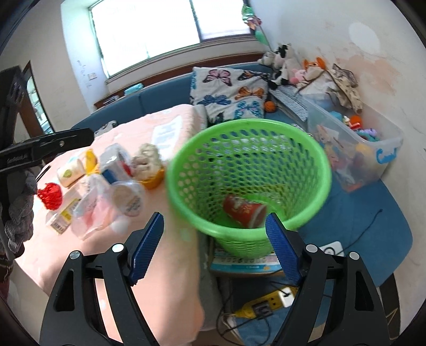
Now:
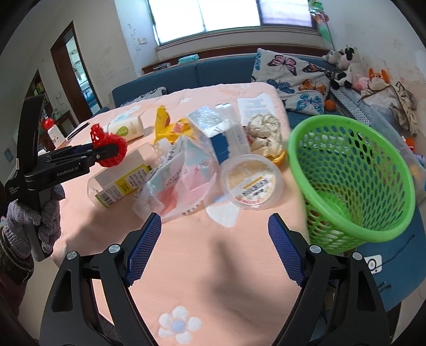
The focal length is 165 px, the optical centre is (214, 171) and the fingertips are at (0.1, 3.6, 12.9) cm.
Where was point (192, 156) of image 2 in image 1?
[100, 188]
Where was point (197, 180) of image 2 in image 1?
[104, 204]
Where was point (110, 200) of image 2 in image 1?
[61, 227]
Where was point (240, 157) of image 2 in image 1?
[115, 184]
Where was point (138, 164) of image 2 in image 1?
[73, 199]
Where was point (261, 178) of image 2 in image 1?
[136, 197]
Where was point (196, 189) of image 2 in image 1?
[105, 210]
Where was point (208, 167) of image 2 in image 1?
[108, 194]
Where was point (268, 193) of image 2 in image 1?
[141, 207]
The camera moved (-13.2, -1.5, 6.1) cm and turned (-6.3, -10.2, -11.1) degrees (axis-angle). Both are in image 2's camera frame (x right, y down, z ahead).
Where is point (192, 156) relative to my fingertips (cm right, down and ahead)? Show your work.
Same point in image 1: (100, 188)
Lens distortion: too large to triangulate
Estimated depth ≈ 21.9 cm
Right of the camera = (x - centre x) · depth / focal length = (192 - 214) · 21.9 / 165 = -2.9 cm
Down from the camera = (y - centre y) · depth / focal length = (156 - 171) · 21.9 / 165 = -2.0 cm
From the fingertips = (right, down, depth) - fingertips = (-2.9, -2.0, 21.9) - (0.1, 3.6, 12.9) = (-3.0, -5.6, 9.0) cm
Between the fingers? no
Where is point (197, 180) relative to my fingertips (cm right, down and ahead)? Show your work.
Same point in image 1: (104, 204)
Lens distortion: too large to triangulate
Estimated depth ≈ 21.2 cm
Right of the camera = (x - centre x) · depth / focal length = (197 - 214) · 21.2 / 165 = -2.2 cm
Down from the camera = (y - centre y) · depth / focal length = (180 - 171) · 21.2 / 165 = 1.2 cm
From the fingertips = (right, down, depth) - fingertips = (-2.2, 1.2, 21.2) - (0.1, 3.6, 12.9) = (-2.3, -2.4, 8.3) cm
Between the fingers? no
